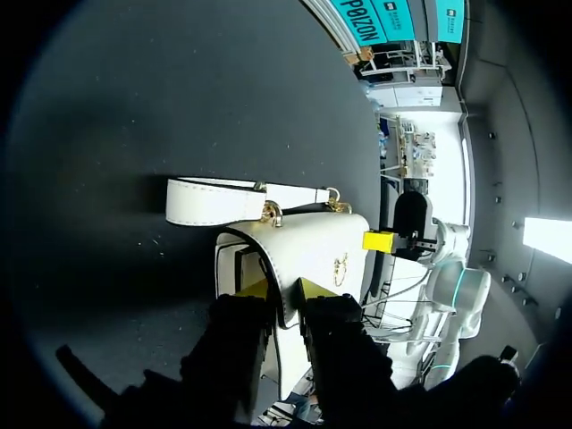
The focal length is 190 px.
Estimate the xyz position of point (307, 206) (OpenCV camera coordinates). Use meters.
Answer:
(0.025, -0.007, 0.216)

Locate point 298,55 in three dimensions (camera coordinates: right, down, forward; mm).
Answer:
(17, -211, 188)

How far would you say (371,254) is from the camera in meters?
0.58

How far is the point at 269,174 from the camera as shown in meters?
0.16

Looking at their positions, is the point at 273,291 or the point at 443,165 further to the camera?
the point at 443,165

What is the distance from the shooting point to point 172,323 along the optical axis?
0.09 meters

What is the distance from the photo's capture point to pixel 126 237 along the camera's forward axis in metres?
0.07

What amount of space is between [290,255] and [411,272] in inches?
189.14

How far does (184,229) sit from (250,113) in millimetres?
104

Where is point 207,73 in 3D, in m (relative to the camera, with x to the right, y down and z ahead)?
(-0.056, -0.101, 0.101)

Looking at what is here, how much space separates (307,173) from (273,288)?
0.488 ft

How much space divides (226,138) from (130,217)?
3.30 inches

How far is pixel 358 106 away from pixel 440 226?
361mm

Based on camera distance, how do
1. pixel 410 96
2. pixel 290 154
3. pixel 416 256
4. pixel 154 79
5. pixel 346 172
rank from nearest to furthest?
pixel 154 79, pixel 290 154, pixel 416 256, pixel 346 172, pixel 410 96

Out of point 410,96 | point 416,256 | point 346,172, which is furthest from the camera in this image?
point 410,96

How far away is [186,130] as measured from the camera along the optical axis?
0.322ft

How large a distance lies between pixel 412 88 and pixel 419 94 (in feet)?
0.75

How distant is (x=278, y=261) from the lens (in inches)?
4.02

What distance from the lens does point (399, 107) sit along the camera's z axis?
313.8cm

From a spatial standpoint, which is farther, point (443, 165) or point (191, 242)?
point (443, 165)

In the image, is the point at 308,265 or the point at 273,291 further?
the point at 308,265

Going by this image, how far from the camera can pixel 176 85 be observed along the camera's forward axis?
8.5 centimetres

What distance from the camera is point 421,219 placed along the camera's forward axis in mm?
257
